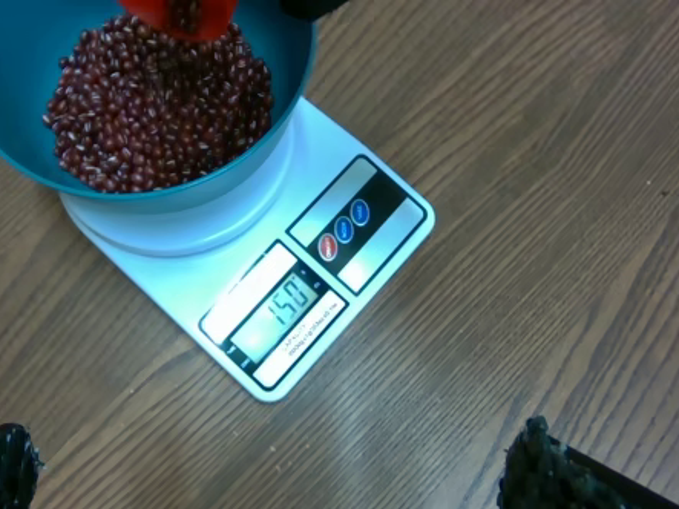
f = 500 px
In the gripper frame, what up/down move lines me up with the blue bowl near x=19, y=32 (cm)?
up 7.4 cm
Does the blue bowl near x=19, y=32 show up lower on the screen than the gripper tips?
no
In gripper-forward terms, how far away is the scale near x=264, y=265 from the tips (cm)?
approximately 18.5 cm
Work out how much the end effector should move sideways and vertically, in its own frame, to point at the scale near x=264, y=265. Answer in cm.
left 0.8 cm, down 4.6 cm
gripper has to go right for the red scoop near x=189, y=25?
no
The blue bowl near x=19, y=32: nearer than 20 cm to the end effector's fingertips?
no
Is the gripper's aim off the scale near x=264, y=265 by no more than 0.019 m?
no
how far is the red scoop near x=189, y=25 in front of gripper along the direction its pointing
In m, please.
approximately 0.178 m
